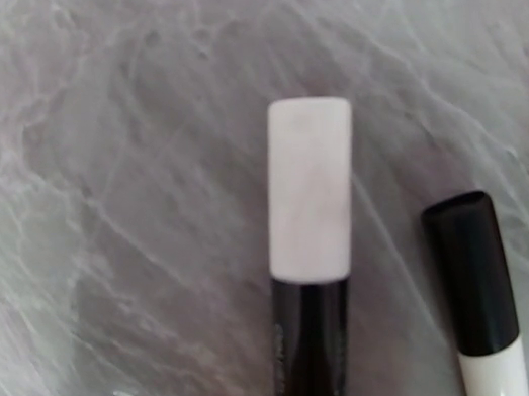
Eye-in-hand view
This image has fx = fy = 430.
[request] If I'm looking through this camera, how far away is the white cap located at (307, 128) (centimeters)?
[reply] 6.9 cm
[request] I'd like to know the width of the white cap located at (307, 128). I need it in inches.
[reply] 0.5 in
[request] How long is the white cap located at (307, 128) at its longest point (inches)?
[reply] 1.2 in
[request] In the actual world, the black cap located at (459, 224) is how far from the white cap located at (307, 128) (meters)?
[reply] 0.032 m
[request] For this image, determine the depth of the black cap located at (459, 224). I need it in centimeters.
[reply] 7.4 cm
